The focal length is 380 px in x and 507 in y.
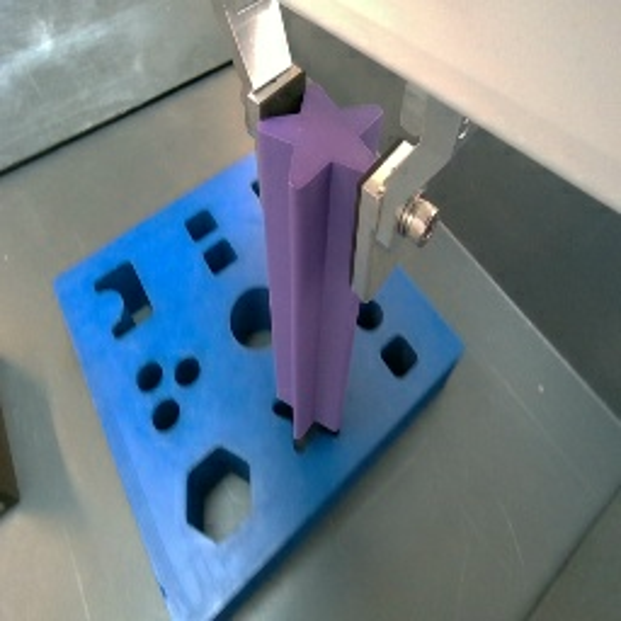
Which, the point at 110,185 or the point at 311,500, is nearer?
the point at 311,500

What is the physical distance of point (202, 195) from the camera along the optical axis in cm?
33.3

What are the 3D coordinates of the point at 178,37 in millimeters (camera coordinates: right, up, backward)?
(-157, 256, -469)

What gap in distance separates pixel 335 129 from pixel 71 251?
1.121 feet

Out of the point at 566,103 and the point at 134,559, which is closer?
the point at 566,103

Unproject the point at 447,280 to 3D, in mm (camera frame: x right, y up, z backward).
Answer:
(137, 21, -358)

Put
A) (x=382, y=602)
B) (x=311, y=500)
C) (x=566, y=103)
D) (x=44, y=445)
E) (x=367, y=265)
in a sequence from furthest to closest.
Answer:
(x=44, y=445) → (x=382, y=602) → (x=311, y=500) → (x=367, y=265) → (x=566, y=103)

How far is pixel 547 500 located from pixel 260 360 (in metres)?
0.223

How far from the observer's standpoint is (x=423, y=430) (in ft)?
0.974

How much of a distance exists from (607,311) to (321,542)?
0.251 metres

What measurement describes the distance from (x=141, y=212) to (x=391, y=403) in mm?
294

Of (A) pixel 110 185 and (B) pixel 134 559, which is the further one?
(A) pixel 110 185

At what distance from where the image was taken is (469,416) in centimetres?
30.2

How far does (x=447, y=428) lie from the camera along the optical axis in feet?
0.977

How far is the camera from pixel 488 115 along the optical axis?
75 mm

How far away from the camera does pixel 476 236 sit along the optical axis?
0.361 meters

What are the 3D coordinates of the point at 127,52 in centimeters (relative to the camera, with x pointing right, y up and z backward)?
(-21.0, 23.2, -44.8)

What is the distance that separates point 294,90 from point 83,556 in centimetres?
26.9

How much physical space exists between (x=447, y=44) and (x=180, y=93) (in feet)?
1.552

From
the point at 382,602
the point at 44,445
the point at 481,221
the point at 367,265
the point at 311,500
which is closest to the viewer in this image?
the point at 367,265

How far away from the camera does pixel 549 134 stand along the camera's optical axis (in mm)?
69

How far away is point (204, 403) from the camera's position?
0.829 feet

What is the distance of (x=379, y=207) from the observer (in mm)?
109
